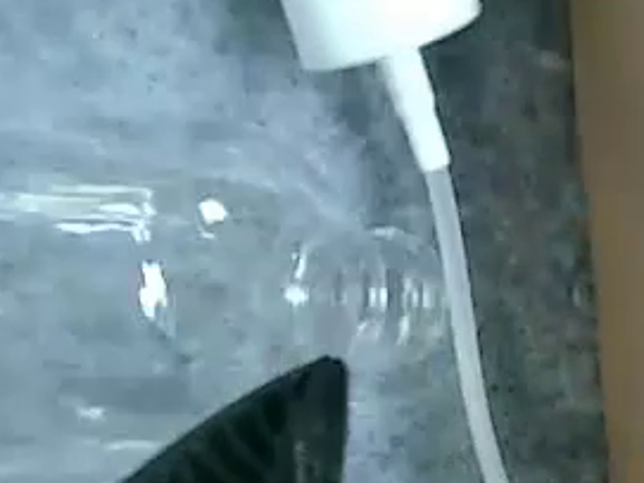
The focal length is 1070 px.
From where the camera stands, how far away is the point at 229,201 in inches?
5.68

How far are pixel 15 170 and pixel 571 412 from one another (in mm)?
87

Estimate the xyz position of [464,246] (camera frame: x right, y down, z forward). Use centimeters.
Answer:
(2.0, 0.1, 15.2)

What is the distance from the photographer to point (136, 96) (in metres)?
0.138

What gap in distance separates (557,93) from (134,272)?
0.205 ft

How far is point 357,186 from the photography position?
5.76 inches

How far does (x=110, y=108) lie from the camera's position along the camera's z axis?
0.138 meters

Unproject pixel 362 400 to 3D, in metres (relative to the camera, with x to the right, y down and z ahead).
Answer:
(0.006, 0.023, 0.157)

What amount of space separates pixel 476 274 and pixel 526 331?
1.2 centimetres

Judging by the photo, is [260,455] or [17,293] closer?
[260,455]

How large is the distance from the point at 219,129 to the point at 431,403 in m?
0.052

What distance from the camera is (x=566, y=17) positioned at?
0.467ft

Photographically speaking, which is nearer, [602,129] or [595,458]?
[602,129]

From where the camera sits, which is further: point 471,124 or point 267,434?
point 471,124

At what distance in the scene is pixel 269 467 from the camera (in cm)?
10.7

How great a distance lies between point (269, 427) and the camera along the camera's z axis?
11.2cm

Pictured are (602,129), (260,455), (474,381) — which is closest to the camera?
(260,455)

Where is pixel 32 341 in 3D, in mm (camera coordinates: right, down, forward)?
(-38, 13, 148)

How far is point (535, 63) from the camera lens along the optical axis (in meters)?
0.144

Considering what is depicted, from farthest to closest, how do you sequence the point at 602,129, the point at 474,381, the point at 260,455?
the point at 474,381 → the point at 602,129 → the point at 260,455

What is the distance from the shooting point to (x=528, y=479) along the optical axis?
165 millimetres

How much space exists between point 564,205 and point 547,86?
1.8 cm

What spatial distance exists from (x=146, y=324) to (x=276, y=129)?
32 mm
